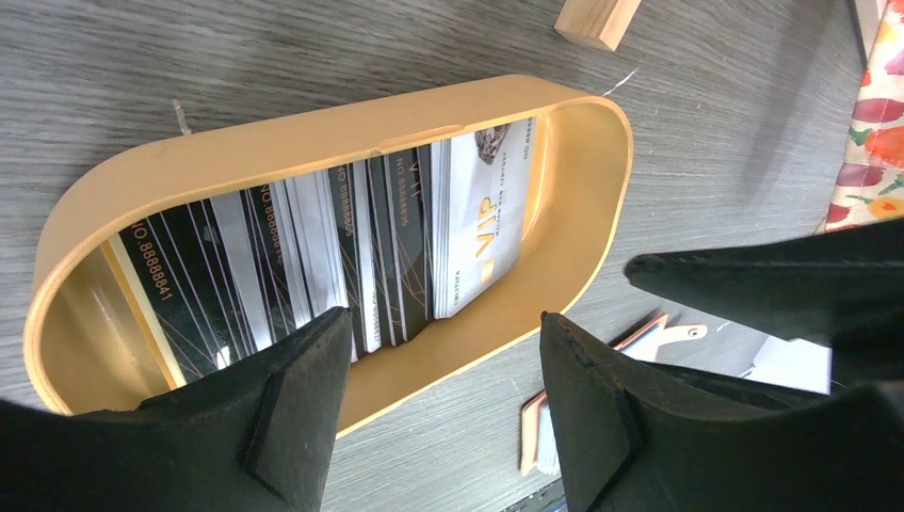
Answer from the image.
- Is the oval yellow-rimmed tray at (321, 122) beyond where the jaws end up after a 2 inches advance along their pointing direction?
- no
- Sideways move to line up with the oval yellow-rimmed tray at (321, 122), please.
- About 3.3 centimetres to the left.
